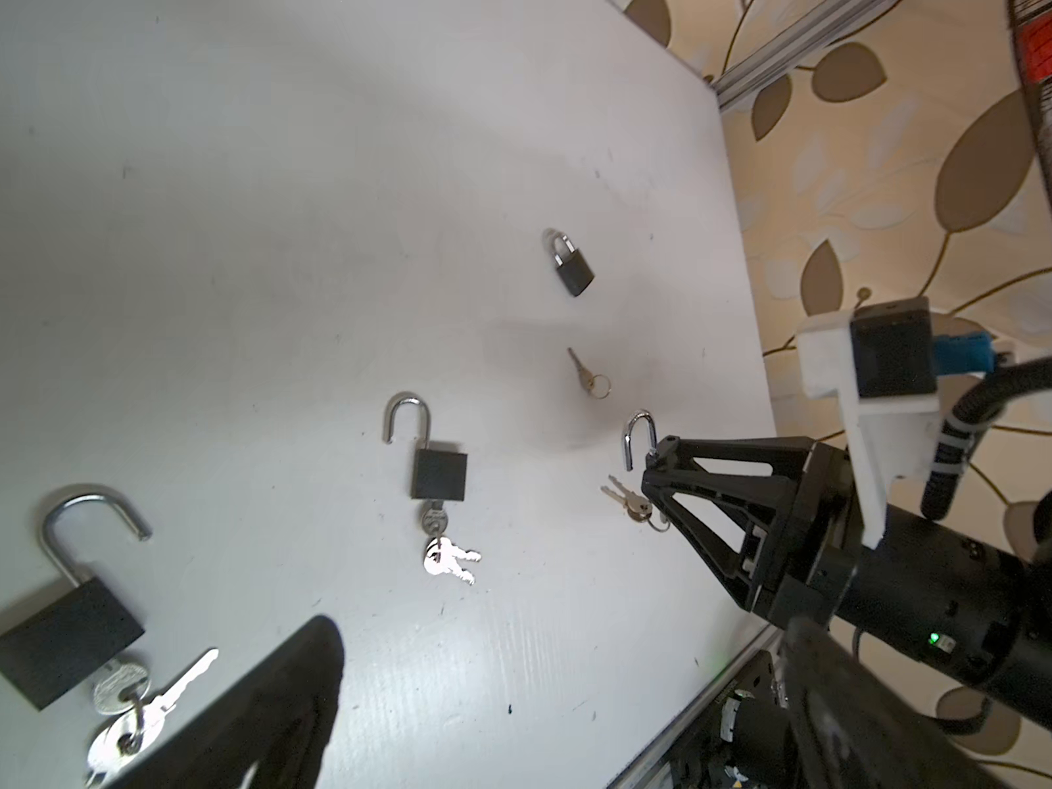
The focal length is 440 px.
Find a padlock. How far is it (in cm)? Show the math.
Pixel: (576, 275)
Endpoints: (550, 228), (584, 289)
Size in pixels = √((584 - 550)² + (289 - 228)²) = 70 px
Real size ≈ 5.8 cm
Distance from the camera = focal length × real size / size in pixels = 440 × 5.8 / 70 = 36.5 cm
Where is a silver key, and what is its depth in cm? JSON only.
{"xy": [120, 743], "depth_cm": 17.1}
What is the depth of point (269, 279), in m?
0.232
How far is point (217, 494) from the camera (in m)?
0.204
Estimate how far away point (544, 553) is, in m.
0.325
